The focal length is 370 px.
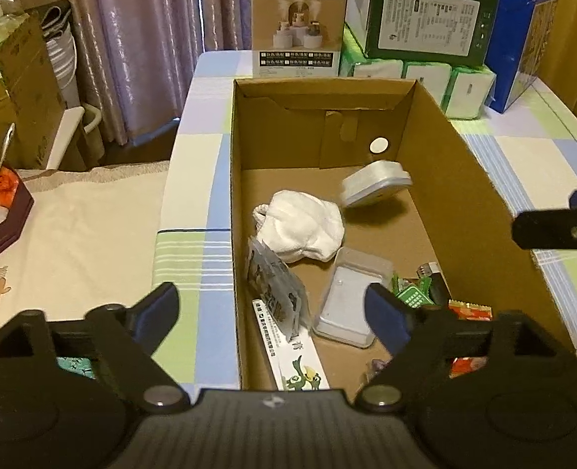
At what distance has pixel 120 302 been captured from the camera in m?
0.634

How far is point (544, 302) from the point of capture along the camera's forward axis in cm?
21.6

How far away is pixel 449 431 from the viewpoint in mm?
51

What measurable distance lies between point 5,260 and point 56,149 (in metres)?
0.483

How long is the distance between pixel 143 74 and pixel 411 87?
1.439 m

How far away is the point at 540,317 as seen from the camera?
0.221m

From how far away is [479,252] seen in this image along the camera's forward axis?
0.996 ft

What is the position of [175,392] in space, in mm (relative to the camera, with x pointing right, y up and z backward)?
(-20, -30, -63)

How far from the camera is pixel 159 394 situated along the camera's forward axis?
0.202 feet

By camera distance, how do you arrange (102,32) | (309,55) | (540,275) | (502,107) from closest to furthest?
(540,275) < (309,55) < (502,107) < (102,32)

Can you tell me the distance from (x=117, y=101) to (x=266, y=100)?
4.668 feet

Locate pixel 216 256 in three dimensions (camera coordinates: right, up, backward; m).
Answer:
(-0.075, -0.024, -0.386)

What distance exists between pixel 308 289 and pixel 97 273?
1.645ft

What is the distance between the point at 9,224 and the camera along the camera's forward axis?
684 mm

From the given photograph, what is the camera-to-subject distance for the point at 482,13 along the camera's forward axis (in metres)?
0.422

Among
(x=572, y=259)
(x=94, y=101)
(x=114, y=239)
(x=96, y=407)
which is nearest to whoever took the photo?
(x=96, y=407)

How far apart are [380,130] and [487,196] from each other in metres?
0.188

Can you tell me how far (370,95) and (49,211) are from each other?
772 mm

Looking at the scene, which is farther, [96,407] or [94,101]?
[94,101]

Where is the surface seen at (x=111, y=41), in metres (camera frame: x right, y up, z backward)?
(-0.746, 0.799, -1.287)

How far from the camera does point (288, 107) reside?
0.398m

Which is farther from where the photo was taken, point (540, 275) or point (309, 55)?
point (309, 55)

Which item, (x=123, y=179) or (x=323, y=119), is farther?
(x=123, y=179)
